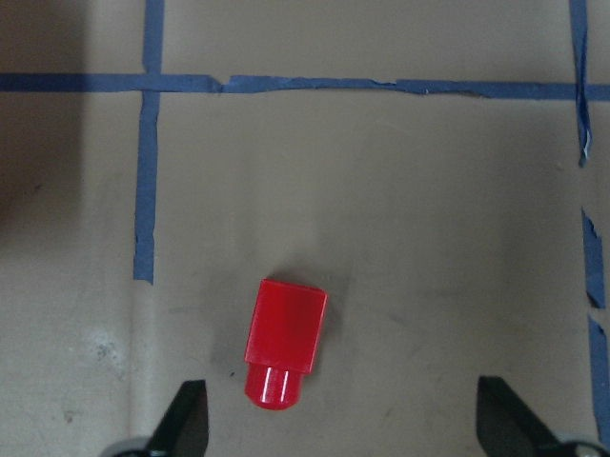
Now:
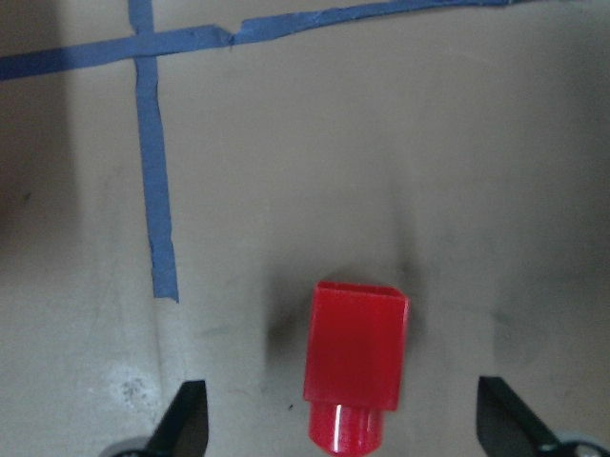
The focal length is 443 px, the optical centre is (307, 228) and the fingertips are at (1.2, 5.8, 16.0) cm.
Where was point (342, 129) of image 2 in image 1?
[296, 166]
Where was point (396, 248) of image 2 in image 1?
[326, 260]
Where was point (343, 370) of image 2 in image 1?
[276, 342]
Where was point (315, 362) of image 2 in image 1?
[255, 334]
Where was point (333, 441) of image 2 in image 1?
[262, 394]
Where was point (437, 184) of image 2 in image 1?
[361, 215]
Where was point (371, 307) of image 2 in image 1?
[300, 299]
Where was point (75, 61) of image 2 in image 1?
[93, 86]
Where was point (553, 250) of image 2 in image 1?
[439, 274]
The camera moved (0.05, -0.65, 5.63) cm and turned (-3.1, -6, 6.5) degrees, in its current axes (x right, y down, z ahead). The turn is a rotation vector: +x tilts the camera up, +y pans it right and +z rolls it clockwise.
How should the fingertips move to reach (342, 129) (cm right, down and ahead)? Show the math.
Match in image 1: (296, 166)
Lens distortion: small
Without the rotation = (296, 166) rotated by (3.1, 6, -6.5) degrees = (334, 140)
Shift in y = 140 - 129 = 11 px
Pixels from centre = 140 - 228 = -88 px
Depth = (focal length * move down - pixels from centre * move ahead) / shift = (443 * (-0.65) - (-88) * 5.63) / 11 = (-287.95 - (-495.44)) / 11 = 207.49 / 11 = 18.9 cm
Right of the camera = (x - centre x) * depth / focal length = (342 - 307) * 18.9 / 443 = 1.5 cm
Down from the camera = (y - centre y) * depth / focal length = (129 - 228) * 18.9 / 443 = -4.2 cm
Offset = (right, down, depth) - fingertips = (1.5, -4.2, 18.9) - (1.2, 5.8, 16.0) = (0.3, -10.0, 2.9) cm
Between the fingers? no
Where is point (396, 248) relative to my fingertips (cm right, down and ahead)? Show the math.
Match in image 1: (326, 260)
Lens distortion: small
Without the rotation = (326, 260) rotated by (3.1, 6, -6.5) degrees = (375, 231)
Shift in x = 375 - 396 = -21 px
Pixels from centre = 375 - 307 = 68 px
Depth = (focal length * move right - pixels from centre * move ahead) / shift = (443 * 0.05 - 68 * 5.63) / (-21) = (22.15 - 382.84) / (-21) = -360.69 / (-21) = 17.2 cm
Right of the camera = (x - centre x) * depth / focal length = (396 - 307) * 17.2 / 443 = 3.5 cm
Down from the camera = (y - centre y) * depth / focal length = (248 - 228) * 17.2 / 443 = 0.8 cm
Offset = (right, down, depth) - fingertips = (3.5, 0.8, 17.2) - (1.2, 5.8, 16.0) = (2.3, -5.0, 1.2) cm
Between the fingers? no
